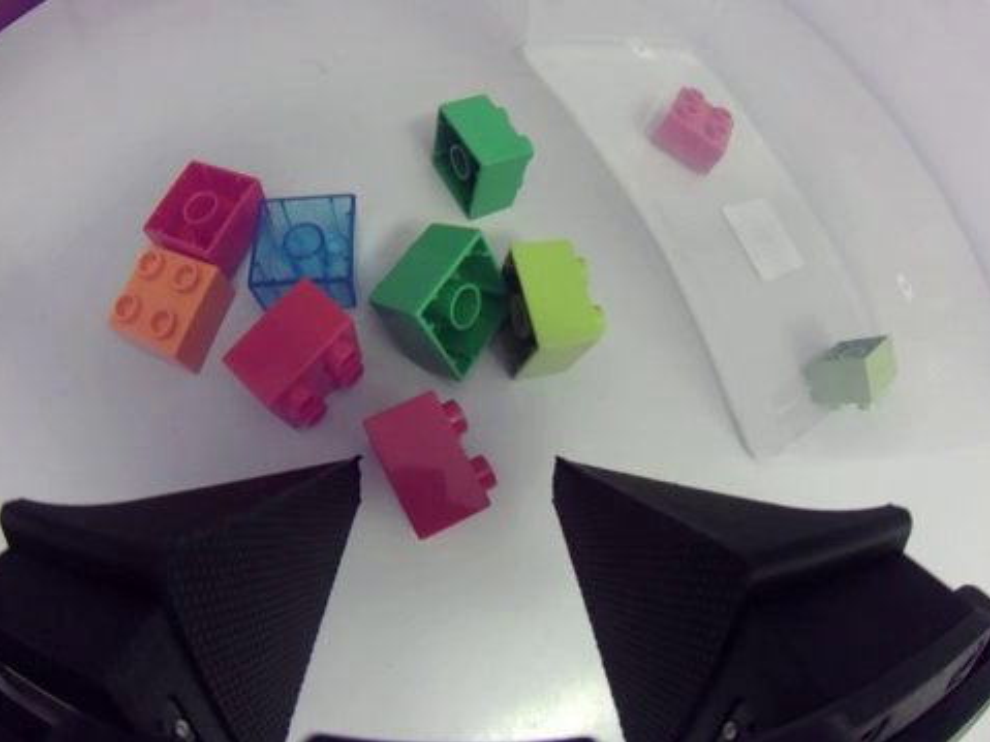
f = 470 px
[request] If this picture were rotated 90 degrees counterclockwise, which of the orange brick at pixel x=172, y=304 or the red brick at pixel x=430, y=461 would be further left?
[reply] The orange brick
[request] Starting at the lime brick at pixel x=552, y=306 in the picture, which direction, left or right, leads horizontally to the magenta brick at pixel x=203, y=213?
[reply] Left
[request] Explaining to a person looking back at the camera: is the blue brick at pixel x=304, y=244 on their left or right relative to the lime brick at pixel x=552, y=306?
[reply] Right
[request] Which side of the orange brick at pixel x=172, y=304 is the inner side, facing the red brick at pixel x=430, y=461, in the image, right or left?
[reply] Right
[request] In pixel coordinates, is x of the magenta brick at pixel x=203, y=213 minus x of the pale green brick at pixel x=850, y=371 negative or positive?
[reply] Negative
